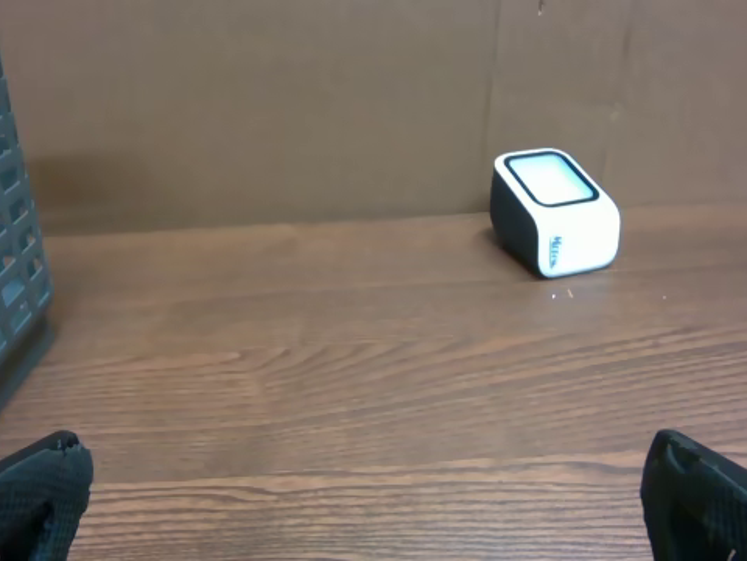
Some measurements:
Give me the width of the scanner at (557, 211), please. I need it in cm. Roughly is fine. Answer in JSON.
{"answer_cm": 12}
